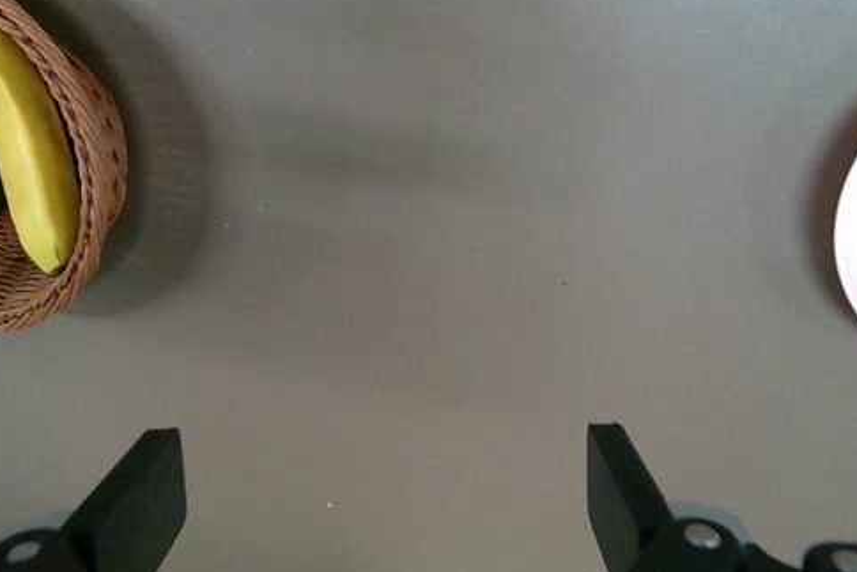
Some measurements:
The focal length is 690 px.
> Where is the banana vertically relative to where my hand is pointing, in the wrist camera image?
Up 92 millimetres.
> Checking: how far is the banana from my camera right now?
Around 415 millimetres.
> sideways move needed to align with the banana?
Left 247 millimetres.
